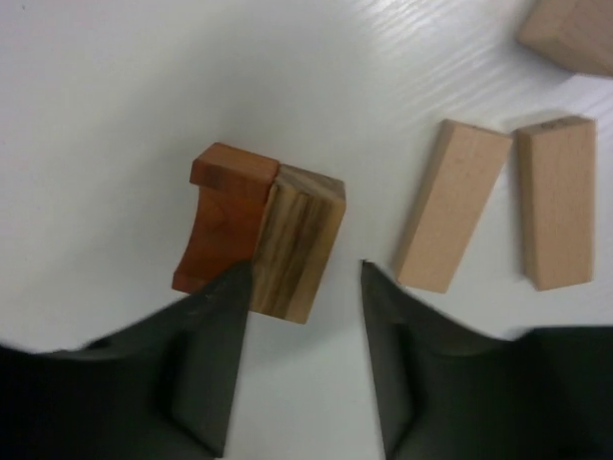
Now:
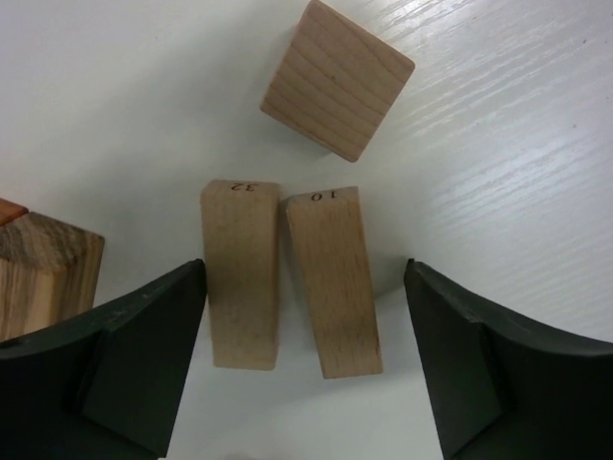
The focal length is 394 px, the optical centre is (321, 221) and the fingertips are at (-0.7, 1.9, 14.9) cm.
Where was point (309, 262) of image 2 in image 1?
[543, 182]
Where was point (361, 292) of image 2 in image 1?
[586, 205]
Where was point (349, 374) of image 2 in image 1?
[561, 284]
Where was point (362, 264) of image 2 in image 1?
[590, 179]
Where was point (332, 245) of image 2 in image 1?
[567, 164]
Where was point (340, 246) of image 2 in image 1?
[574, 164]
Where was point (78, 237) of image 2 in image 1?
[330, 181]
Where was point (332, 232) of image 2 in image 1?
[568, 152]
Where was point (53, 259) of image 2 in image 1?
[334, 195]
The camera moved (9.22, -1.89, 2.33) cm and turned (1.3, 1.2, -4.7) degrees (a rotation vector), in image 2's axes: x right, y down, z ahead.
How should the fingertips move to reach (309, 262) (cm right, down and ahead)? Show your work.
Match in image 1: (543, 182)
Lens distortion: small
With the camera's turn undone = (543, 182) rotated by (-1.3, -1.2, 4.7) degrees = (534, 209)
Shift in x = 534 - 309 = 225 px
Pixels from centre = 534 - 321 = 213 px
Depth = (focal length * move right - pixels from centre * move ahead) / shift = (394 * 9.22 - 213 * 2.33) / 225 = (3632.68 - 496.29) / 225 = 3136.39 / 225 = 13.9 cm
Right of the camera = (x - centre x) * depth / focal length = (309 - 321) * 13.9 / 394 = -0.4 cm
Down from the camera = (y - centre y) * depth / focal length = (262 - 221) * 13.9 / 394 = 1.4 cm
Offset = (right, down, depth) - fingertips = (-0.4, 1.4, 13.9) - (-0.7, 1.9, 14.9) = (0.3, -0.5, -1.0) cm
Would closing now pinch that exact spot? maybe
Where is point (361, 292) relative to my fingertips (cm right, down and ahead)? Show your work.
Match in image 1: (586, 205)
Lens distortion: small
With the camera's turn undone = (586, 205) rotated by (-1.3, -1.2, 4.7) degrees = (574, 235)
Shift in x = 574 - 361 = 213 px
Pixels from centre = 574 - 321 = 253 px
Depth = (focal length * move right - pixels from centre * move ahead) / shift = (394 * 9.22 - 253 * 2.33) / 213 = (3632.68 - 589.49) / 213 = 3043.19 / 213 = 14.3 cm
Right of the camera = (x - centre x) * depth / focal length = (361 - 321) * 14.3 / 394 = 1.5 cm
Down from the camera = (y - centre y) * depth / focal length = (292 - 221) * 14.3 / 394 = 2.6 cm
Offset = (right, down, depth) - fingertips = (1.5, 2.6, 14.3) - (-0.7, 1.9, 14.9) = (2.2, 0.7, -0.6) cm
Would closing now pinch that exact spot? maybe
